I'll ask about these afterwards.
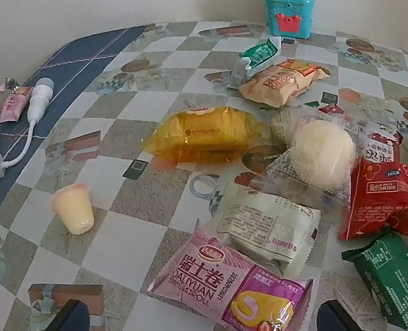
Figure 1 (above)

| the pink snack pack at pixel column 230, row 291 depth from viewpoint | 14.7 cm |
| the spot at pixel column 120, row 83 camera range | 39.4 cm |
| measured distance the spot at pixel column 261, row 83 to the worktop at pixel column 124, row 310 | 26.3 cm |
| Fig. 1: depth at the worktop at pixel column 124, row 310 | 18.1 cm |
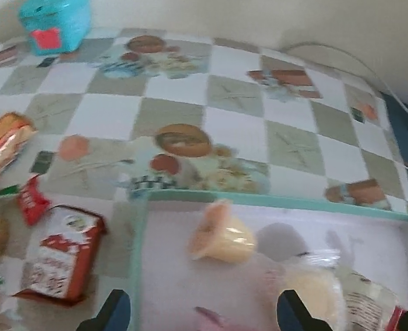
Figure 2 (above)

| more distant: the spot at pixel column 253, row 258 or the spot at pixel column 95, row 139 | The spot at pixel column 95, row 139 |
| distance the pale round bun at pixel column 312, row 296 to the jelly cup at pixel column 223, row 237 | 7.1 cm |
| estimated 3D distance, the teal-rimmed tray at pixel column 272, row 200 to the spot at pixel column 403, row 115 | 38.5 cm |
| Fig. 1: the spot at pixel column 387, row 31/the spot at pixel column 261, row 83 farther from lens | The spot at pixel column 387, row 31 |
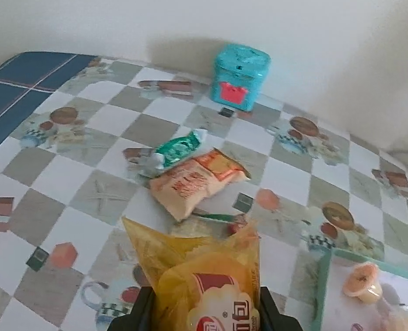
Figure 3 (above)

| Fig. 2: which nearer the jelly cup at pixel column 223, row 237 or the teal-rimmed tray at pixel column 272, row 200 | The jelly cup |
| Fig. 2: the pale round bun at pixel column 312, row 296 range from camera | 14.7 cm |
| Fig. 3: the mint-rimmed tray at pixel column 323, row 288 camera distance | 22.9 cm |
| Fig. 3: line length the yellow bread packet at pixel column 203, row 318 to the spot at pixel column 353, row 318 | 25.5 cm |
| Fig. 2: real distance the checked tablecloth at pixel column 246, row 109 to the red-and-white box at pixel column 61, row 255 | 23.2 cm |
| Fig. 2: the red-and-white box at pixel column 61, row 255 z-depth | 15.5 cm |
